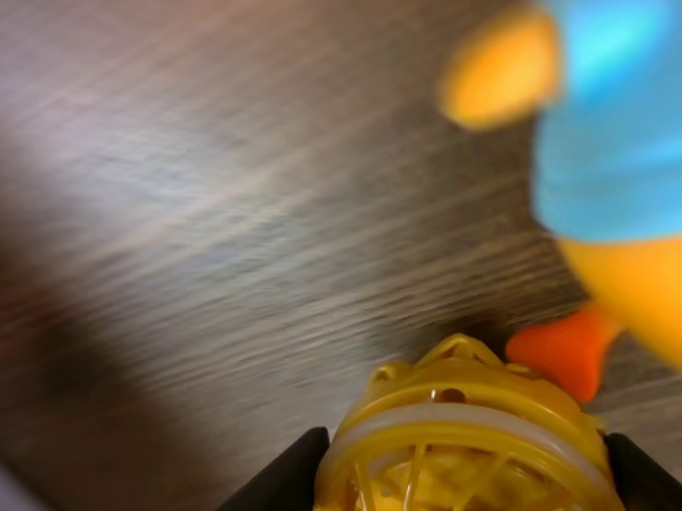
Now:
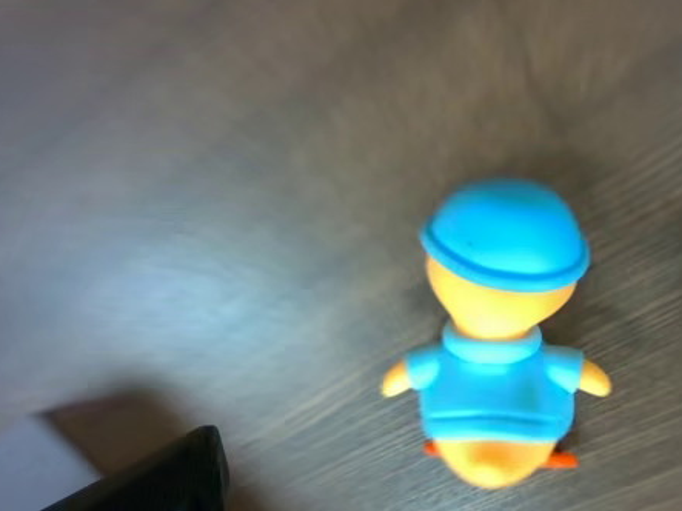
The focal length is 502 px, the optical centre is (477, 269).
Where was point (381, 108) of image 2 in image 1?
out of view
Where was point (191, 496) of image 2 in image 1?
on the gripper
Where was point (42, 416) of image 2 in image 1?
out of view
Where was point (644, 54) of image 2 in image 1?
out of view
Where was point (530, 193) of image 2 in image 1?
out of view
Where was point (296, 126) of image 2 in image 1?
out of view
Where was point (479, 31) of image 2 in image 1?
out of view
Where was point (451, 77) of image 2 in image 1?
out of view
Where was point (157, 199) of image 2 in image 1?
out of view
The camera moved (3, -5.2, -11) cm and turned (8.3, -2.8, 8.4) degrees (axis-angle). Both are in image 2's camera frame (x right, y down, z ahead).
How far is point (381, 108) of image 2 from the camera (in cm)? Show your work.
In image 1: out of view, so can't triangulate
Depth by eye ≈ 18.7 cm
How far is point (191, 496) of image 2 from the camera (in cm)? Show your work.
In image 1: it moves with the camera, so can't triangulate
Depth by eye ≈ 8.2 cm
